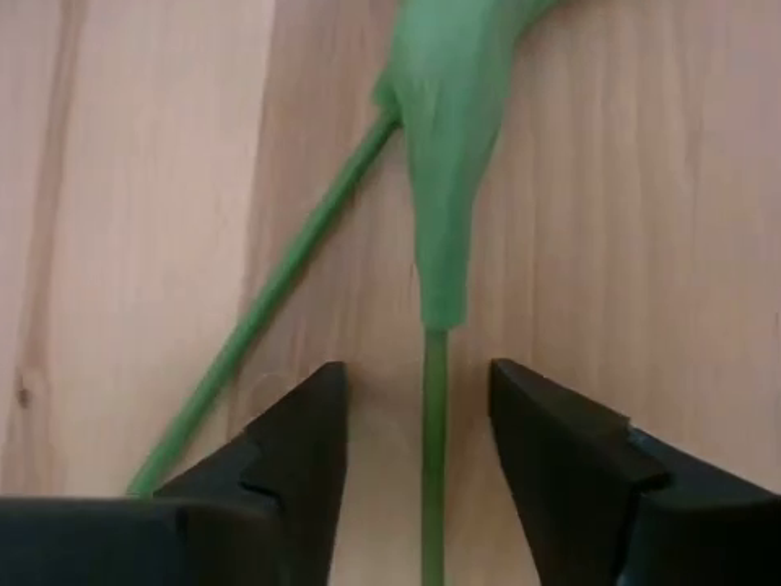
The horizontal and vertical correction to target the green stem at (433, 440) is 0.005 m right and 0.014 m down.
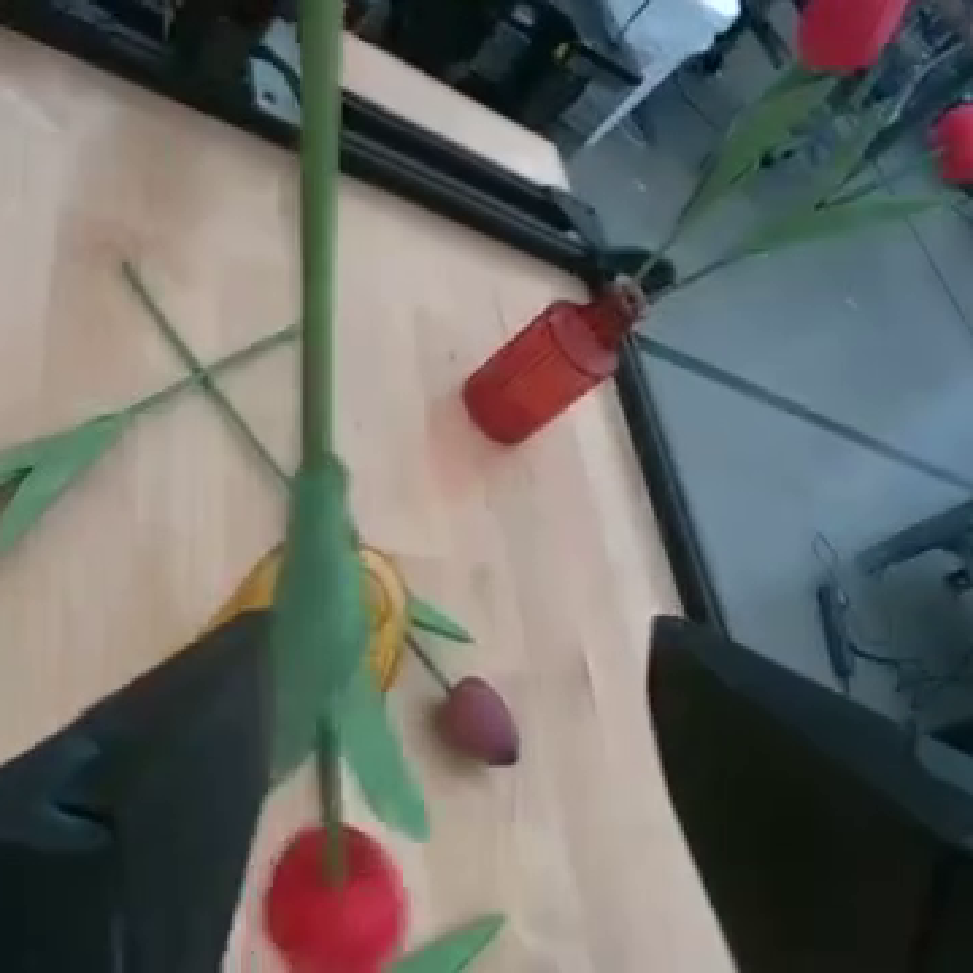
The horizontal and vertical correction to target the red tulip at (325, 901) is 0.025 m left and 0.103 m down.
